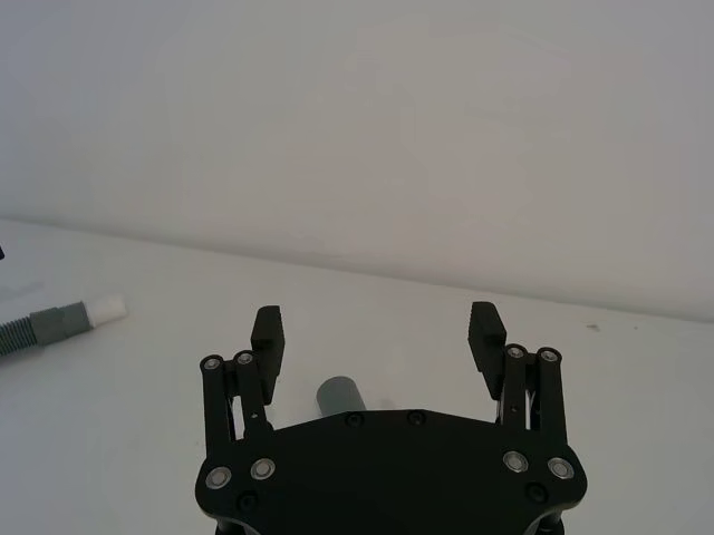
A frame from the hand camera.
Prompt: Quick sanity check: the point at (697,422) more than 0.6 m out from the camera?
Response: no

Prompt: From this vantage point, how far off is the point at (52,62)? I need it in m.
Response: The depth at the point at (52,62) is 0.459 m.

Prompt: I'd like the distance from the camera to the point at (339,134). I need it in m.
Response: In this image, the depth of the point at (339,134) is roughly 0.428 m.

